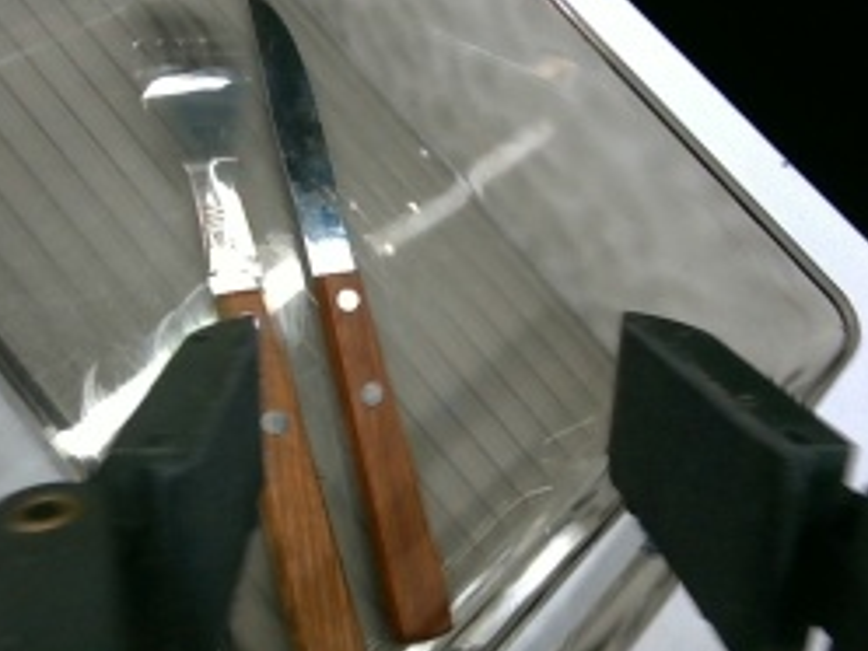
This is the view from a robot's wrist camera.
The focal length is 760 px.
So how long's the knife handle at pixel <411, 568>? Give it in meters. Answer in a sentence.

From one end to the other, the knife handle at pixel <411, 568> is roughly 0.100 meters.

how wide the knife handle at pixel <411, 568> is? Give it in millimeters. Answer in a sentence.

The width across the knife handle at pixel <411, 568> works out to 15 millimeters.

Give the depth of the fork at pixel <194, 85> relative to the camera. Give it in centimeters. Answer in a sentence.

Measured from the camera, the fork at pixel <194, 85> is 23.8 centimeters away.

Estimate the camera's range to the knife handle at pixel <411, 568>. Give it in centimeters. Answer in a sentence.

The depth of the knife handle at pixel <411, 568> is 19.5 centimeters.

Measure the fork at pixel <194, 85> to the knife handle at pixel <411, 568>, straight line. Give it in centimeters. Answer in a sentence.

The distance of the fork at pixel <194, 85> from the knife handle at pixel <411, 568> is about 15.8 centimeters.

